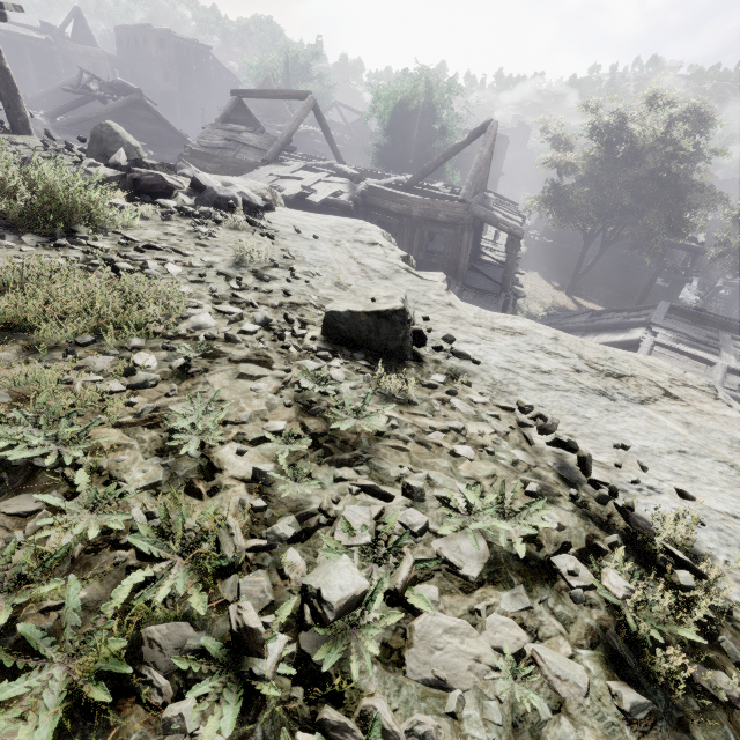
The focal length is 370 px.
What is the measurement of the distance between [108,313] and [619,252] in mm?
39414

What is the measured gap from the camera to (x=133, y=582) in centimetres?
108

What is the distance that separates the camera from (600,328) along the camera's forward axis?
16859 millimetres

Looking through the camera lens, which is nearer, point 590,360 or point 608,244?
point 590,360

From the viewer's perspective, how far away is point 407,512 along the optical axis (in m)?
1.51

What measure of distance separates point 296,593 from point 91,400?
52.8 inches

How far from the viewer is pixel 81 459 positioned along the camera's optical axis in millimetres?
1372

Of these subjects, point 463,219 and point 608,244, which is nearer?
point 463,219

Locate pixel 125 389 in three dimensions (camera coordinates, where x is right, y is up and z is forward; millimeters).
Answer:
(-1239, -97, 1875)

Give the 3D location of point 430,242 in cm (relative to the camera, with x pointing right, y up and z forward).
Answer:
(361, 760, 2200)

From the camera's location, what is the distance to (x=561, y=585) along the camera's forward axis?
1.42m

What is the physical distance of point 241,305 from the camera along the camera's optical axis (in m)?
2.91

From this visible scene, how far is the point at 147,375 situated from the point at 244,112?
81.9 ft

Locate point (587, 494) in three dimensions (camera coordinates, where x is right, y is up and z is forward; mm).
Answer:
(1200, -684, 2037)

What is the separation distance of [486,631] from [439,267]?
16232 mm

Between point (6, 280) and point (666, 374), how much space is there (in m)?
5.36

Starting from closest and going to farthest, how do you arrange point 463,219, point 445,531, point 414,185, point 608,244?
point 445,531 < point 463,219 < point 414,185 < point 608,244

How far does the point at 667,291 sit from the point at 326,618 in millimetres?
44870

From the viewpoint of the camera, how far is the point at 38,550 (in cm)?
119

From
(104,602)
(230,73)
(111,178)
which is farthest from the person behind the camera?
(230,73)

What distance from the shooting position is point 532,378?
300 centimetres

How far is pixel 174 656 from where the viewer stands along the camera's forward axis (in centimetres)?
96

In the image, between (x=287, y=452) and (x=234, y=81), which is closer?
(x=287, y=452)
